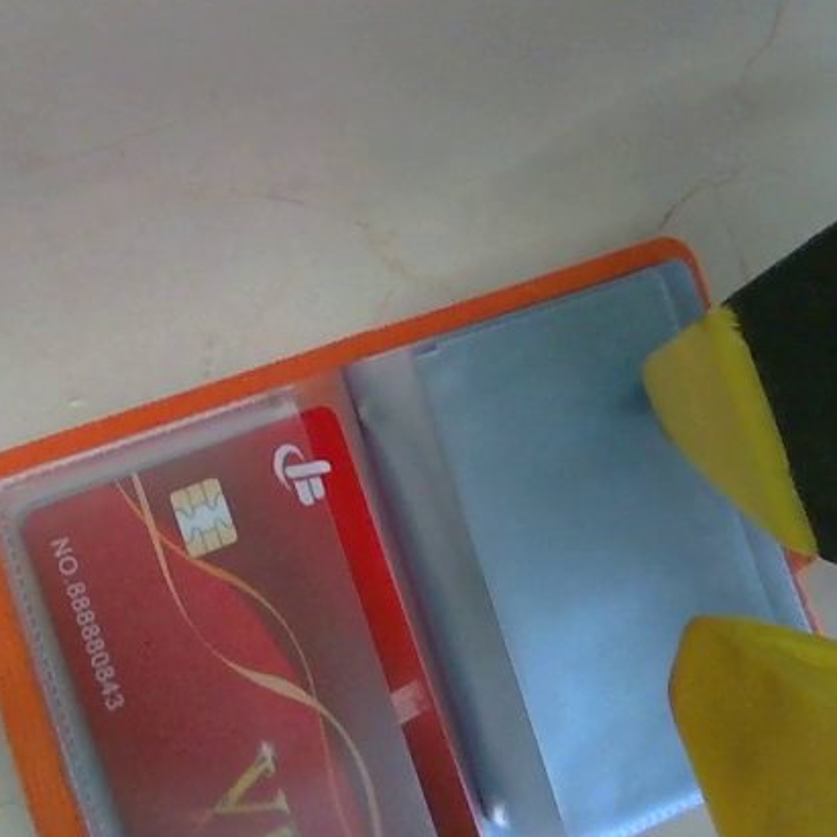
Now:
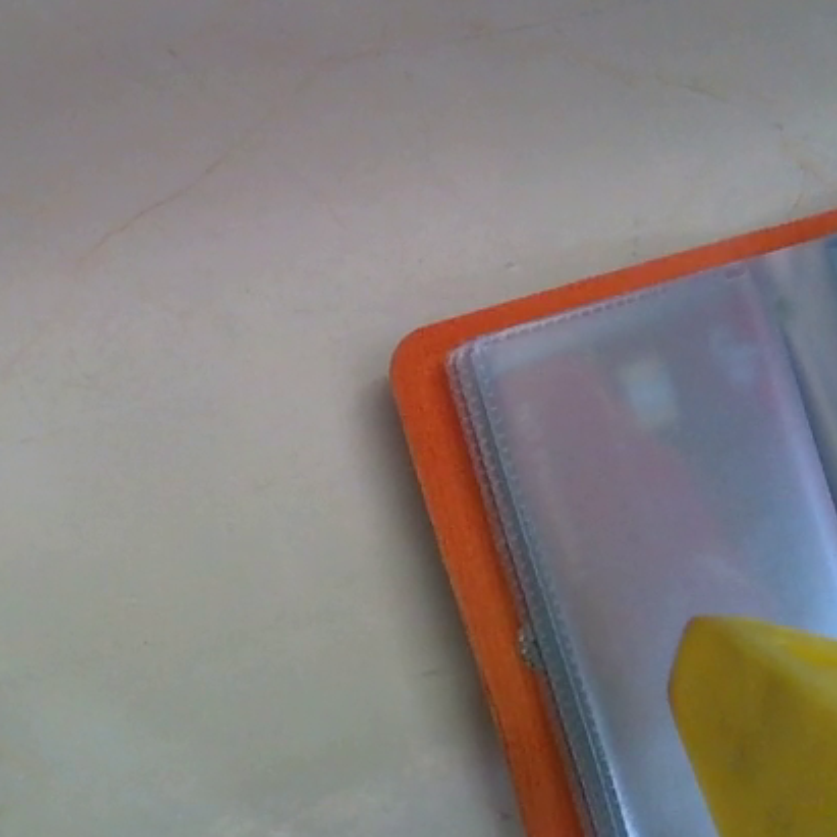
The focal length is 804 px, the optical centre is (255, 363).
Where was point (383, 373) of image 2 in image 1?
out of view
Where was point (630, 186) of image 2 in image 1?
[202, 306]
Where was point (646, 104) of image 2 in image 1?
[219, 219]
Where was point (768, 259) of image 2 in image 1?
[347, 368]
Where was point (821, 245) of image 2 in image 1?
[401, 349]
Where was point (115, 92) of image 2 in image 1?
out of view
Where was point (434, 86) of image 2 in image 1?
out of view
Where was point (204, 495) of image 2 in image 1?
out of view
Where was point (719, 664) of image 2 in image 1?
on the gripper
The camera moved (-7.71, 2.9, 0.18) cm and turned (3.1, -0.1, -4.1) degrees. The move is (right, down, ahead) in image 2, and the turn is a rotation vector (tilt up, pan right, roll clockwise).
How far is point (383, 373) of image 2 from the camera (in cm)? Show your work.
Match in image 1: out of view, so can't triangulate
Estimated depth ≈ 13.4 cm
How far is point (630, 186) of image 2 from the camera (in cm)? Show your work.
Match in image 1: (202, 306)
Lens distortion: small
Corrected for the turn = (202, 306) rotated by (-3.1, 0.1, 4.1) degrees = (206, 346)
Parallax in x = 206 - 630 = -424 px
Pixels from centre = 206 - 255 = -49 px
Depth = (focal length × move right - pixels from centre × move ahead) / parallax = (804 × (-7.71) - (-49) × 0.18) / (-424) = (-6198.84 - (-8.82)) / (-424) = -6190.02 / (-424) = 14.6 cm
